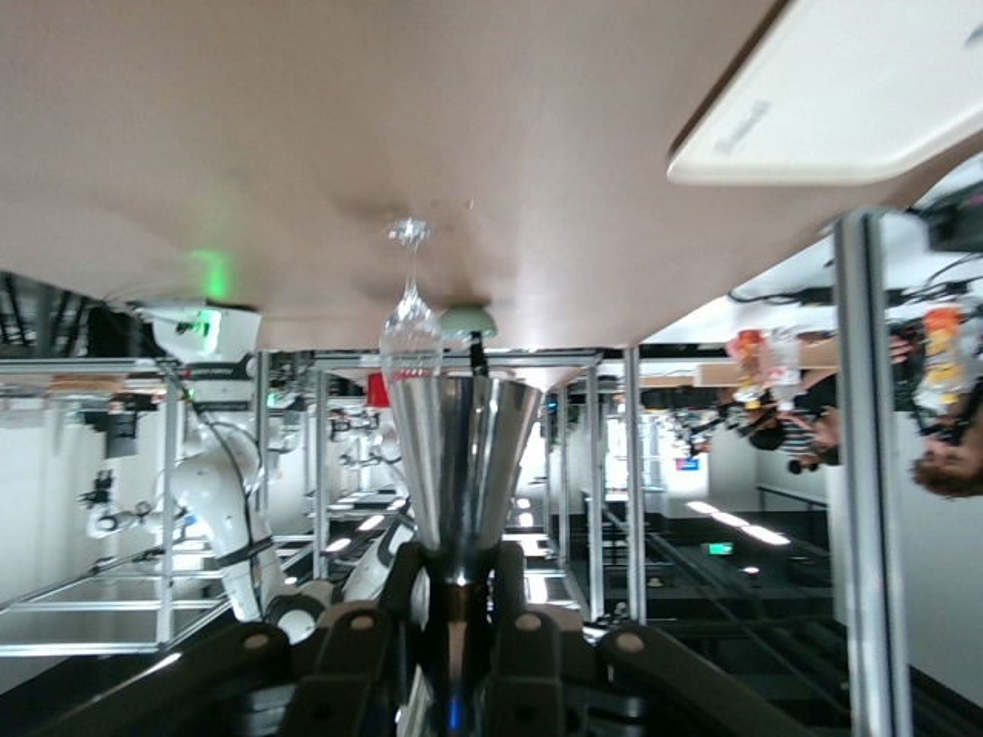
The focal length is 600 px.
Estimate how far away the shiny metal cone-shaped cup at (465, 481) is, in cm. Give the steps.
Physical size ≈ 4.7 cm
Edge pixels: (465, 378), (465, 584)
Size in the image = 584 - 378 = 206 px
Depth = focal length × physical size / size in the image = 600 × 4.7 / 206 = 13.7 cm
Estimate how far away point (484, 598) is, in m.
0.14
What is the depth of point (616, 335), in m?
1.67
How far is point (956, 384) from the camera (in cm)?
136.2
